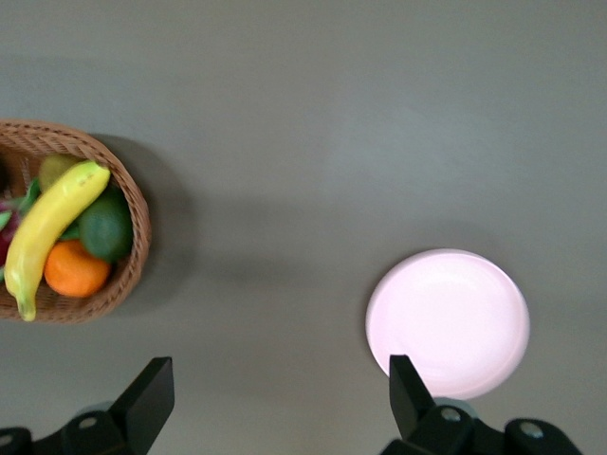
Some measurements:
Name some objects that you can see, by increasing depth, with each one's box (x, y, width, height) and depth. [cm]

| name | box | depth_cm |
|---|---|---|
| yellow banana | [5, 160, 105, 161] | 40.9 |
| green avocado | [78, 186, 56, 77] | 42.2 |
| orange fruit | [44, 240, 67, 58] | 43.3 |
| brown wicker basket | [0, 118, 151, 205] | 45.1 |
| pink dragon fruit | [0, 178, 40, 103] | 46.2 |
| pink plate | [366, 249, 163, 150] | 47.9 |

